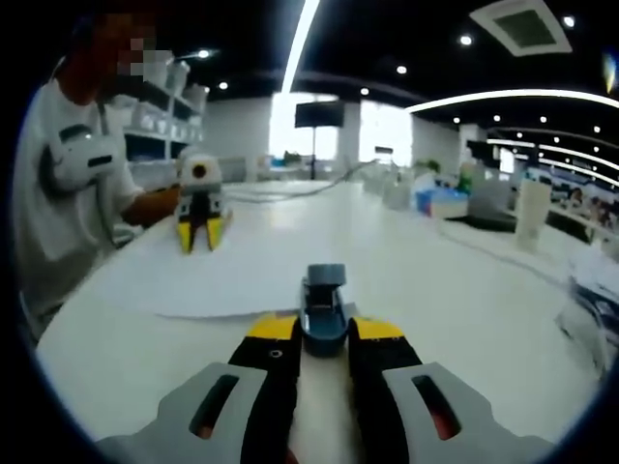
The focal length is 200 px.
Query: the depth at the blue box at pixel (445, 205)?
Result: 0.40 m.
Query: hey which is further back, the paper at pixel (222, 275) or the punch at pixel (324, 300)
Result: The paper.
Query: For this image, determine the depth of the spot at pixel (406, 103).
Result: 4.37 m.
